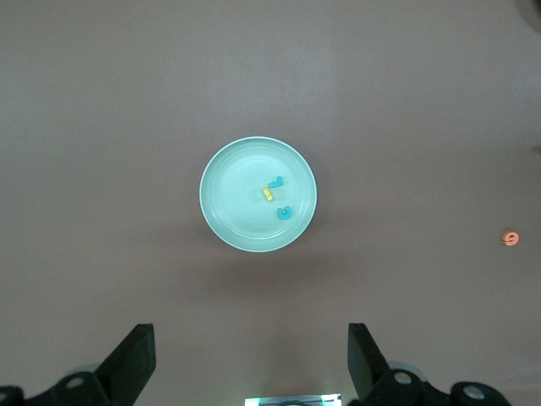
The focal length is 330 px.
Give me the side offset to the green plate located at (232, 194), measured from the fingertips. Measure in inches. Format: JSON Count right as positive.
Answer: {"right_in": -2.4}
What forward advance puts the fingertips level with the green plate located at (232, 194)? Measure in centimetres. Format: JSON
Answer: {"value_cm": 41.5}
